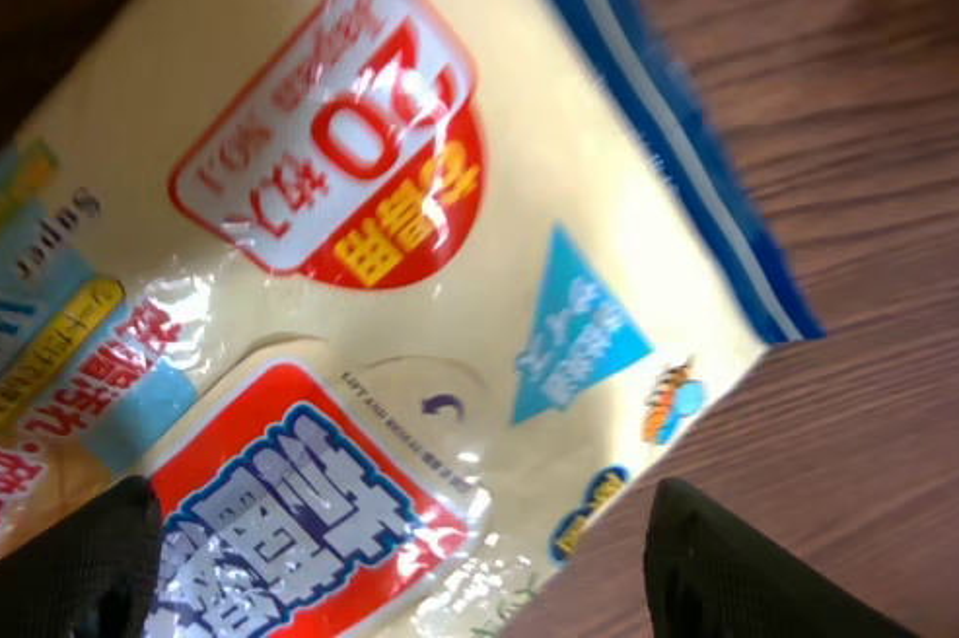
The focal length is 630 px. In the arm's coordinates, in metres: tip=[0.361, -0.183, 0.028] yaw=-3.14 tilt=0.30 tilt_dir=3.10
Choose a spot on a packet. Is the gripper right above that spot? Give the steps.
Packet: pixel (349, 277)
Where the gripper would land: (352, 423)
Gap right in the picture ~ 0.000 m
Gap up in the picture ~ 0.027 m
Picture right, in the arm's axes = (cos(yaw), sin(yaw)) = (cos(-3.14), sin(-3.14)) = (-1.000, -0.002)
Picture up, in the arm's axes = (-sin(yaw), cos(yaw)) = (0.002, -1.000)
Move = gap right * picture right + gap up * picture up = 0.000 * (-1.000, -0.002) + 0.027 * (0.002, -1.000) = (0.000, -0.027) m
New position = tip + move = (0.361, -0.183) + (0.000, -0.027) = (0.361, -0.210) m
Length of the move = sqrt(0.000**2 + (-0.027)**2) = 0.027 m
Lined up (within 0.02 m)? 0.027 >= 0.02, so no
